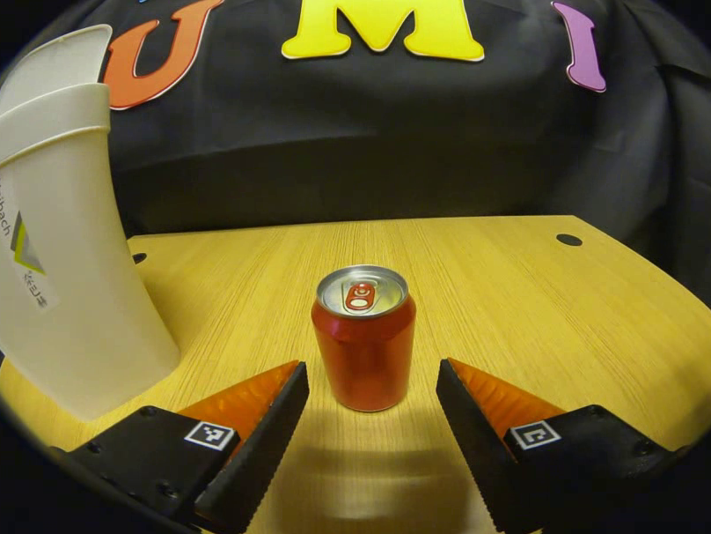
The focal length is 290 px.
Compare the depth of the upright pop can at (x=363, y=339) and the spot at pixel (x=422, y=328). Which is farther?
The spot at pixel (x=422, y=328).
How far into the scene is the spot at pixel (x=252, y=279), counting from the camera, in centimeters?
Roughly 35.0 cm.
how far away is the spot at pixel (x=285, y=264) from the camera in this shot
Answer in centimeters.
Roughly 38.0 cm.
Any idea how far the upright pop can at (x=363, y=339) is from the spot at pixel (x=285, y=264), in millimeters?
Roughly 267 mm.
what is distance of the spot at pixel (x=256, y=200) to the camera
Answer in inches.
Roughly 18.5 in.
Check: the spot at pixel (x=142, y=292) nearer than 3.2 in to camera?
No.
